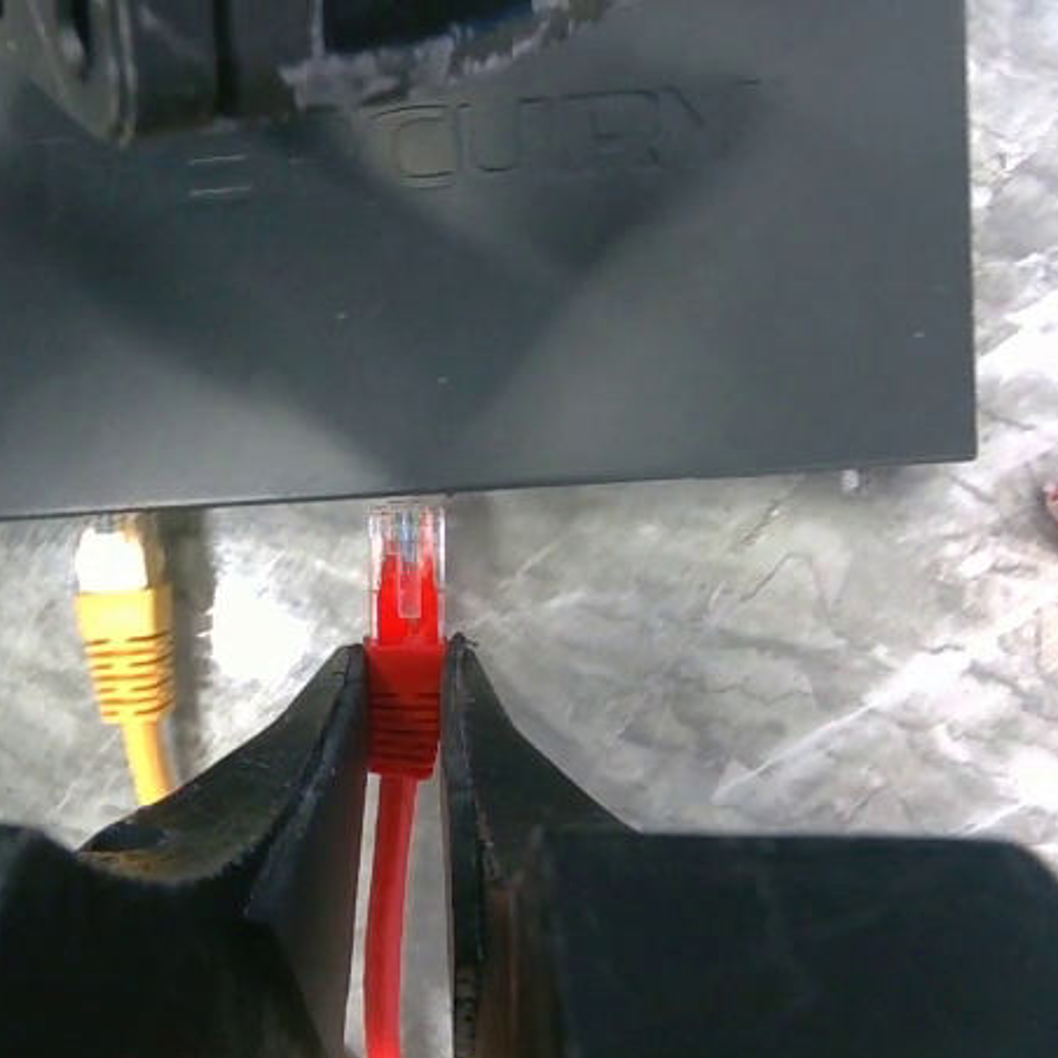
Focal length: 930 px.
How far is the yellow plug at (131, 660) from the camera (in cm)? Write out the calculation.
Real size ≈ 1.3 cm
Edges: (90, 670), (172, 651)
Size in pixels = √((172 − 90)² + (670 − 651)²) = 84 px
Depth = focal length × real size / size in pixels = 930 × 1.3 / 84 = 14.4 cm
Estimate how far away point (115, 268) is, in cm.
13.5
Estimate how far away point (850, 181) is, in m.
0.129
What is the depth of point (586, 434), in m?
0.134
